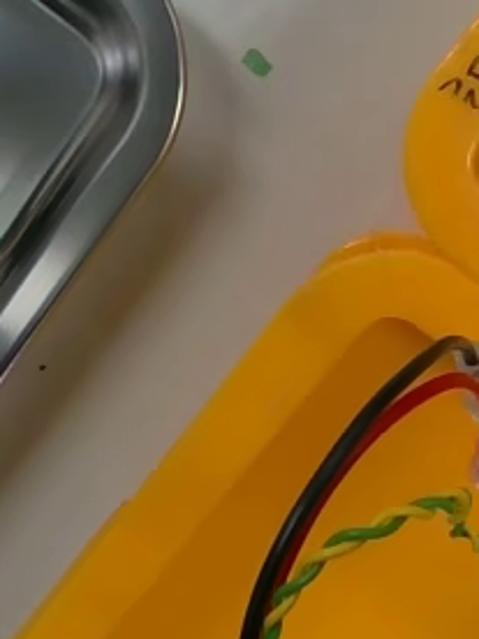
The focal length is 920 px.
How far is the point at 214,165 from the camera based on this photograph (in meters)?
0.260

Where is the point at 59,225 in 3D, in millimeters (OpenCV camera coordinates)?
(-47, -25, 240)

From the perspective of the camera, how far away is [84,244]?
0.240 meters

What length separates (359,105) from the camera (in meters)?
0.250

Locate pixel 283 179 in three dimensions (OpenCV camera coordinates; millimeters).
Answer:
(13, -40, 258)

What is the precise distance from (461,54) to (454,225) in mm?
34

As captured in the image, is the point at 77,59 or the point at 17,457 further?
the point at 17,457

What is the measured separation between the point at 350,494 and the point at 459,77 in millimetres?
137

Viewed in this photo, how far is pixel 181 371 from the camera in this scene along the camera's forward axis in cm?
27.7

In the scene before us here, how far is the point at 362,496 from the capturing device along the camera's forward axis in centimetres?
27.3

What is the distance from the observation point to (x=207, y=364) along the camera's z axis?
0.276 meters

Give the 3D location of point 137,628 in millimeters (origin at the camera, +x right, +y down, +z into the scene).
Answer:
(-32, 98, 295)

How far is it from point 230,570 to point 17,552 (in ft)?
0.234

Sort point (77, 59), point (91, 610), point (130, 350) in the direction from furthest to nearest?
point (130, 350) → point (77, 59) → point (91, 610)

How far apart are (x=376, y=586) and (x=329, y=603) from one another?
15 mm

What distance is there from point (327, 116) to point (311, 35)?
0.88 inches

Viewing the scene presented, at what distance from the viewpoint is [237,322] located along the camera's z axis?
0.890 ft

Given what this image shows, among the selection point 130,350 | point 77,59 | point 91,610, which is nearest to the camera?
point 91,610

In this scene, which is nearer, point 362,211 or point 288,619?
point 362,211

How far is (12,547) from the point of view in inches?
11.86

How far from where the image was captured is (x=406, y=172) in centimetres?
18.6

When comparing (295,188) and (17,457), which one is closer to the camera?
(295,188)

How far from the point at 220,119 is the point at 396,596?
15.2cm
